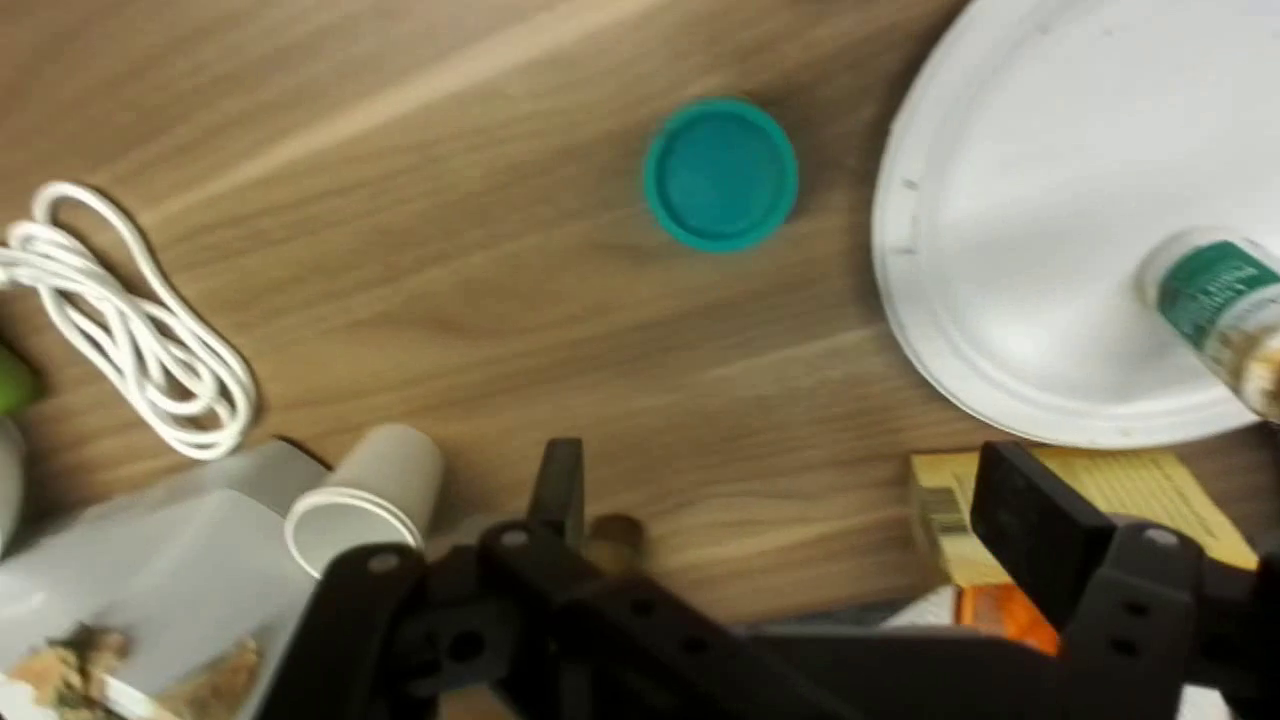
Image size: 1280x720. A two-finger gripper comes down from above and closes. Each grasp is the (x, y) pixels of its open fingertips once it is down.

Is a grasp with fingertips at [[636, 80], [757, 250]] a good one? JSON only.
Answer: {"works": true}

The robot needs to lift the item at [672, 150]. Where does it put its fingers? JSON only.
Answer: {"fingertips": [[622, 153], [822, 158]]}

